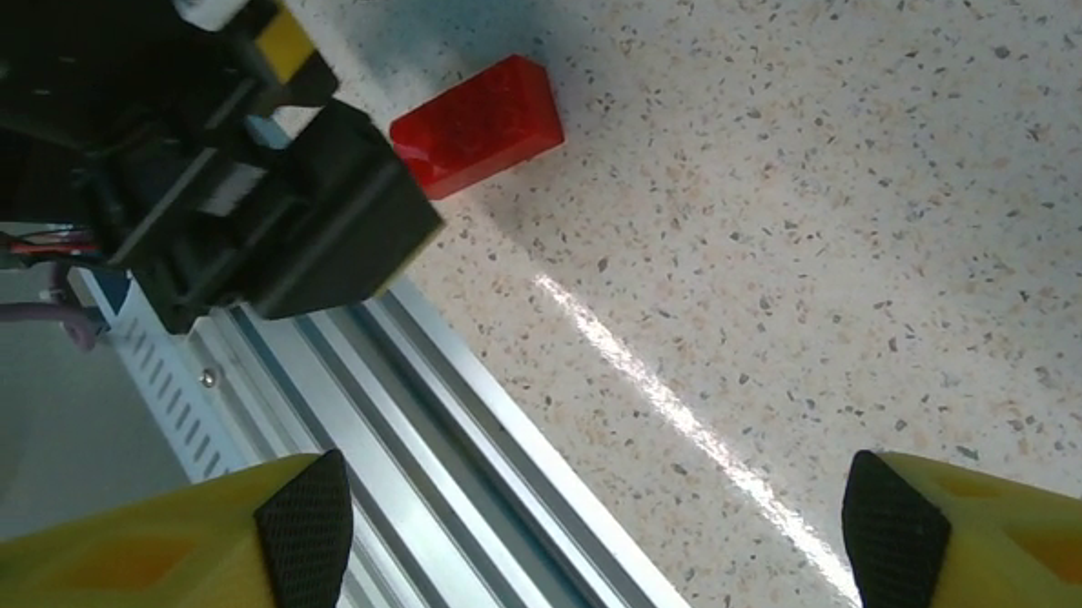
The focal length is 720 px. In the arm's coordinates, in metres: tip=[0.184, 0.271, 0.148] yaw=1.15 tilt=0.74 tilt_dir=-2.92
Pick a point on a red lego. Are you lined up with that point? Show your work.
Red lego: pixel (496, 121)
Where the gripper would land if it went straight down: (815, 380)
Error right in the image ≈ -0.101 m
Error up in the image ≈ 0.088 m
Image right, in the arm's axes = (cos(yaw), sin(yaw)) = (cos(1.15), sin(1.15)) = (0.408, 0.913)
Image up, in the arm's axes = (-sin(yaw), cos(yaw)) = (-0.913, 0.408)
Move = error right × image right + error up × image up = -0.101 × (0.408, 0.913) + 0.088 × (-0.913, 0.408) = (-0.122, -0.056) m
Goal = tip + move = (0.184, 0.271) + (-0.122, -0.056) = (0.062, 0.215) m
Distance to move = √((-0.122)² + (-0.056)²) = 0.134 m
Lined up (within 0.02 m)? 0.134 ≥ 0.02, so no
